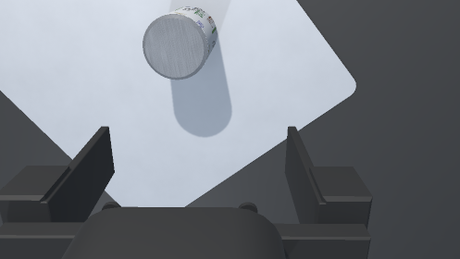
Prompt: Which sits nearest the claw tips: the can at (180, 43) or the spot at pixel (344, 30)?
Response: the can at (180, 43)

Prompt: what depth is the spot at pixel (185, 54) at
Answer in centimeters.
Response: roughly 38.4 centimetres

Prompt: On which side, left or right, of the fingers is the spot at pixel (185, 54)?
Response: left

